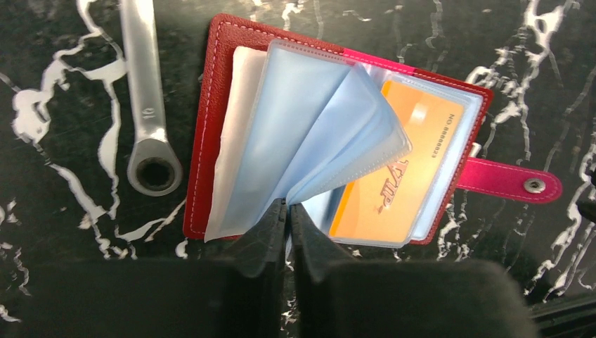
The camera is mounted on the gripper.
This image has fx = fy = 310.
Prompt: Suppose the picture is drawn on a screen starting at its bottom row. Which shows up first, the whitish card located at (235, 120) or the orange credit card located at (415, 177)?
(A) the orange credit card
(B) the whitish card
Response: A

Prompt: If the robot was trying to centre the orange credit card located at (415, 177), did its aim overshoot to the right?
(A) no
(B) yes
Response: A

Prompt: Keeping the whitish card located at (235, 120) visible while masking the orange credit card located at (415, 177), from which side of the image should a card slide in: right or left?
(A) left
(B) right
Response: B

